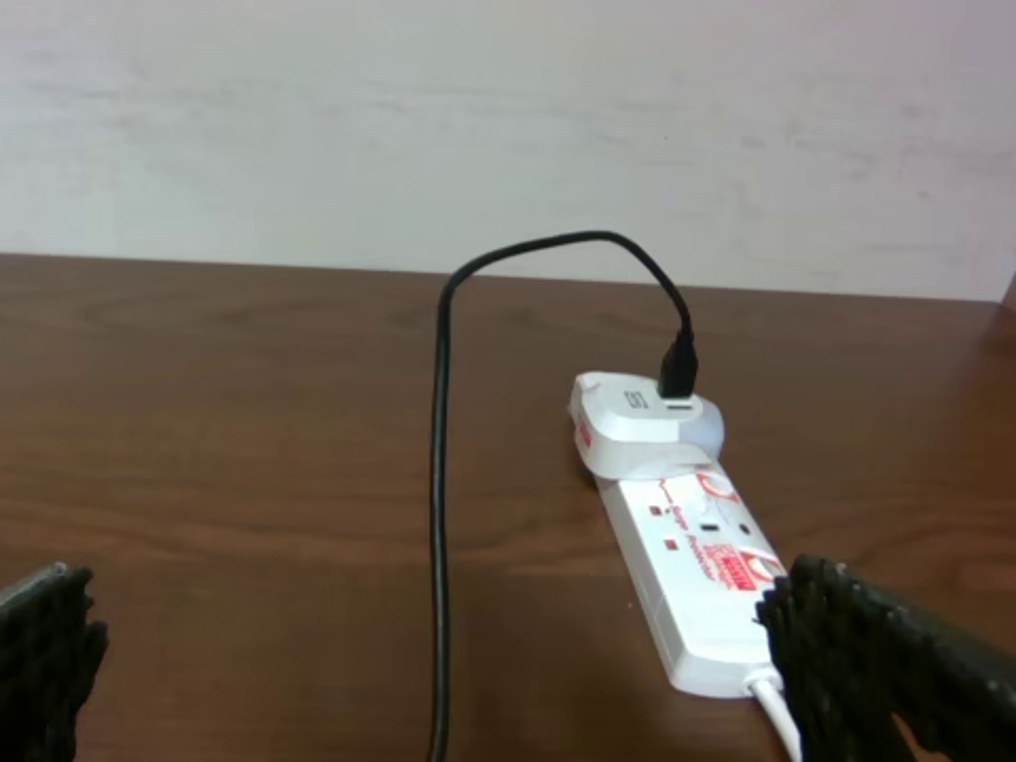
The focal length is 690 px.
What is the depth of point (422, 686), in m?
0.269
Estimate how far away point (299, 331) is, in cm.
51.4
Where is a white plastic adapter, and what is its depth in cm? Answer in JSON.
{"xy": [703, 564], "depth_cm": 29.8}
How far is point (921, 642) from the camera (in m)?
0.068
